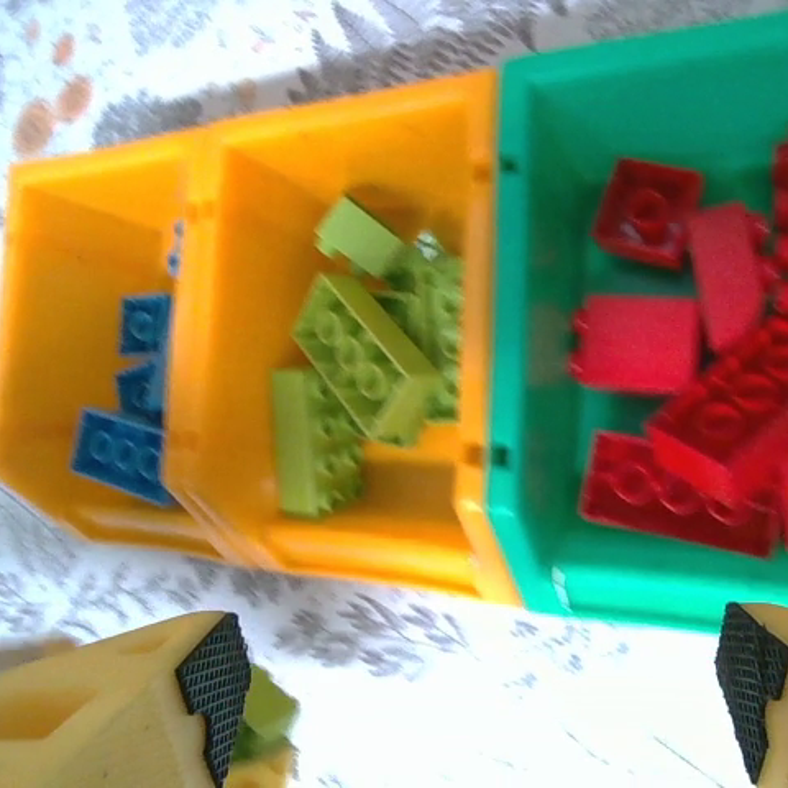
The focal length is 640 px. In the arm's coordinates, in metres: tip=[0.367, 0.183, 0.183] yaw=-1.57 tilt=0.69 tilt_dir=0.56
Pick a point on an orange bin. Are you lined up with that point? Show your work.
Orange bin: pixel (41, 296)
Where the gripper would land if lowered straight down: (638, 544)
Error right in the picture ≈ -0.260 m
Error up in the picture ≈ 0.111 m
Picture right, in the arm's axes = (cos(yaw), sin(yaw)) = (cos(-1.57), sin(-1.57)) = (0.001, -1.000)
Picture up, in the arm's axes = (-sin(yaw), cos(yaw)) = (1.000, 0.001)
Move = error right × picture right + error up × picture up = -0.260 × (0.001, -1.000) + 0.111 × (1.000, 0.001) = (0.111, 0.260) m
New position = tip + move = (0.367, 0.183) + (0.111, 0.260) = (0.478, 0.443) m
Distance to move = √(0.111² + 0.260²) = 0.283 m
Lined up (within 0.02 m)? 0.283 ≥ 0.02, so no
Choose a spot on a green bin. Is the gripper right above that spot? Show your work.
Green bin: pixel (537, 215)
Where the gripper would land if lowered straight down: (638, 544)
Error right in the picture ≈ -0.020 m
Error up in the picture ≈ 0.104 m
Picture right, in the arm's axes = (cos(yaw), sin(yaw)) = (cos(-1.57), sin(-1.57)) = (0.001, -1.000)
Picture up, in the arm's axes = (-sin(yaw), cos(yaw)) = (1.000, 0.001)
Move = error right × picture right + error up × picture up = -0.020 × (0.001, -1.000) + 0.104 × (1.000, 0.001) = (0.104, 0.020) m
New position = tip + move = (0.367, 0.183) + (0.104, 0.020) = (0.471, 0.203) m
Distance to move = √(0.104² + 0.020²) = 0.106 m
Lined up (within 0.02 m)? 0.106 ≥ 0.02, so no
